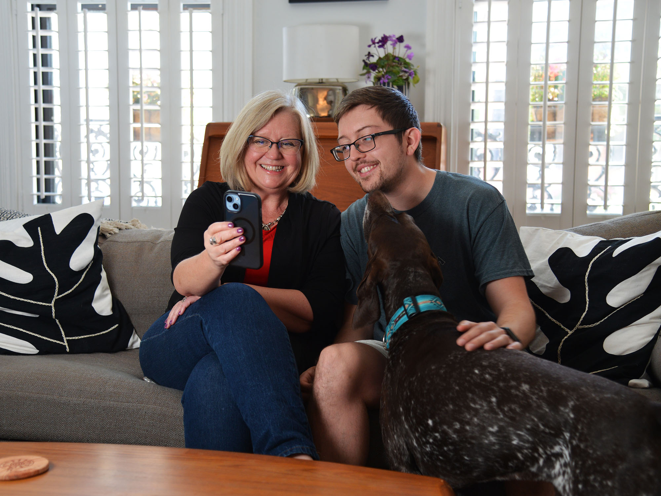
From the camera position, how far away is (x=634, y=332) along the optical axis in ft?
5.13

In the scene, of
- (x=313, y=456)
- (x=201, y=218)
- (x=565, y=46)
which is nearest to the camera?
(x=313, y=456)

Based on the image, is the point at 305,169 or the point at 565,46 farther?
the point at 565,46

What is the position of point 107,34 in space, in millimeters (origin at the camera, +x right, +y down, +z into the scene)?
(-1650, -1582, 3936)

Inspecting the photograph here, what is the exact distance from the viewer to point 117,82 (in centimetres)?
398

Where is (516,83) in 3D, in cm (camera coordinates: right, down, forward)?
(126, -111, 359)

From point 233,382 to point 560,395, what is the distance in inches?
26.9

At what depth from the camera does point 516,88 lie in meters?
3.60

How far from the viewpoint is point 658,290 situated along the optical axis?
1.59 metres

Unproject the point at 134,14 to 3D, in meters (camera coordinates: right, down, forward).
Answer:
(-1.45, -1.72, 3.91)

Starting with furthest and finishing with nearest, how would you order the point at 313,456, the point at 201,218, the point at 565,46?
the point at 565,46 → the point at 201,218 → the point at 313,456

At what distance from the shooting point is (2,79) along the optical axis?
405cm

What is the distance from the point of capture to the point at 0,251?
1848mm

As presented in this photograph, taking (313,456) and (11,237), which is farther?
(11,237)

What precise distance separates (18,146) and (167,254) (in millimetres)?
2831

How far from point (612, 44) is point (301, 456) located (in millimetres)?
3525

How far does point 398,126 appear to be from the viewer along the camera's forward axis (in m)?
1.68

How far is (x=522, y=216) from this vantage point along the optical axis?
3707 mm

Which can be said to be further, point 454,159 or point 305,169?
point 454,159

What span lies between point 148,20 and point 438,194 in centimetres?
322

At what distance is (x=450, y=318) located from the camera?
1216 millimetres

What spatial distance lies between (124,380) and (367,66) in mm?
2693

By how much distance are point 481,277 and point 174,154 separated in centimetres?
303
